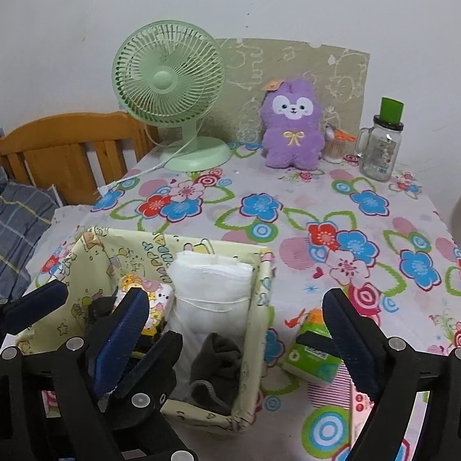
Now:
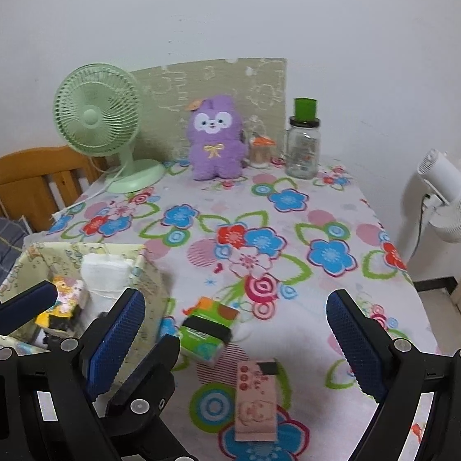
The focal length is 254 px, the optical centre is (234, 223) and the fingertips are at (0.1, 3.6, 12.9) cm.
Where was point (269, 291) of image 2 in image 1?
[372, 303]
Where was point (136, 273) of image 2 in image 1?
[267, 285]
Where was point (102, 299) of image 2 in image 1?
[195, 311]
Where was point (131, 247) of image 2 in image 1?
[247, 249]
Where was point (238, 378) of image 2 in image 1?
[354, 399]
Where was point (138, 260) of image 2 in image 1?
[265, 268]
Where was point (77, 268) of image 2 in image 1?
[156, 266]
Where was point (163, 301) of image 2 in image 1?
[267, 312]
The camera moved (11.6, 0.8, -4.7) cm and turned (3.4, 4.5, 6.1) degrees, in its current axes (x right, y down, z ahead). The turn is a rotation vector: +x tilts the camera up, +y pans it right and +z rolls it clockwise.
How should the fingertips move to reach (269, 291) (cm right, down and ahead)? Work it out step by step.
Same point in image 1: (372, 303)
Lens distortion: too large to triangulate
Depth by eye ≈ 33.1 cm
Right of the camera ≈ 4.6 cm
Down from the camera ≈ 9.1 cm
From the fingertips = (right, down, depth) - fingertips = (4.6, 9.1, 33.1) - (0.1, 3.6, 12.9) = (4.5, 5.5, 20.2) cm
Between the fingers? no
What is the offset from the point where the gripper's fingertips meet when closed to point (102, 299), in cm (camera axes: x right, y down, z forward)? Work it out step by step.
Same point in image 1: (195, 311)
Lens distortion: too large to triangulate
Depth by eye ≈ 26.5 cm
Right of the camera ≈ -15.9 cm
Down from the camera ≈ 9.1 cm
From the fingertips = (right, down, depth) - fingertips = (-15.9, 9.1, 26.5) - (0.1, 3.6, 12.9) = (-16.0, 5.5, 13.6) cm
Between the fingers? no
